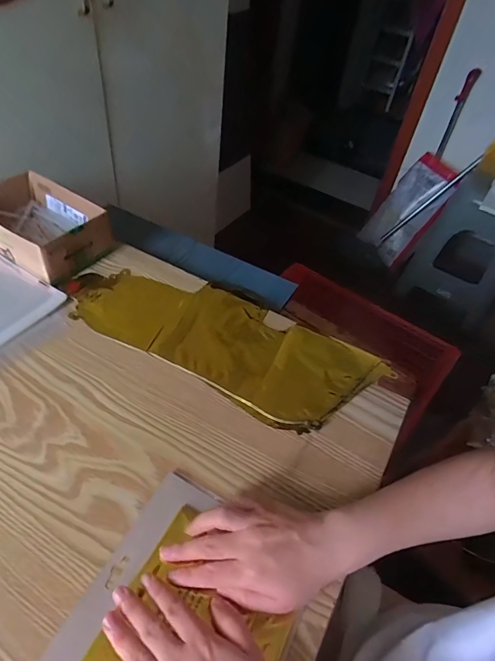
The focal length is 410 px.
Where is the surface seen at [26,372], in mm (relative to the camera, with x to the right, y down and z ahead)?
(-265, 50, 477)

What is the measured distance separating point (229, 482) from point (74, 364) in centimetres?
23.9

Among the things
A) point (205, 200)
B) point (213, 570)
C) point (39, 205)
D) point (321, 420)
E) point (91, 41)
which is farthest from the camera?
point (205, 200)

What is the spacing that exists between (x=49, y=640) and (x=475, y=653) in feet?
1.12

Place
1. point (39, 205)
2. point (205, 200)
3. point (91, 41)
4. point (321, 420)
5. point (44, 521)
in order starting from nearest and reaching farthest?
point (44, 521)
point (321, 420)
point (39, 205)
point (91, 41)
point (205, 200)

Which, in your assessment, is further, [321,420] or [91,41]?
[91,41]

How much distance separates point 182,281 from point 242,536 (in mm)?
382

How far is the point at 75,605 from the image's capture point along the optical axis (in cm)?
32.4

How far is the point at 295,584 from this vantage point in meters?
0.32

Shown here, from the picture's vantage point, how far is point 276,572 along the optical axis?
0.32 metres

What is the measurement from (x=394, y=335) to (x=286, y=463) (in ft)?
2.37

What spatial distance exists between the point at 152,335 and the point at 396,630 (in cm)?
42.7

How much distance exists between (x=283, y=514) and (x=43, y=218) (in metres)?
0.59

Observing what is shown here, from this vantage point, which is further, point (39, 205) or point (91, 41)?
point (91, 41)

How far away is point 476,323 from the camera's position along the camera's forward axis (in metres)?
1.95

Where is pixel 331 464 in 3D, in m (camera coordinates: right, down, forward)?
(0.091, 0.145, 0.441)

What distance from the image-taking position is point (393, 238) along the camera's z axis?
2209 mm

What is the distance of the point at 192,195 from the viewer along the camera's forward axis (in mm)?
1821

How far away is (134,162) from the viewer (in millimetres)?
1645

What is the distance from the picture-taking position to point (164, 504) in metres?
0.39

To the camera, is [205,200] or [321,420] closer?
[321,420]

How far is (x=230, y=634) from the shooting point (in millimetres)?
304

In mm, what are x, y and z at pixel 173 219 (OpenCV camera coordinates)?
(-348, -516, 1908)
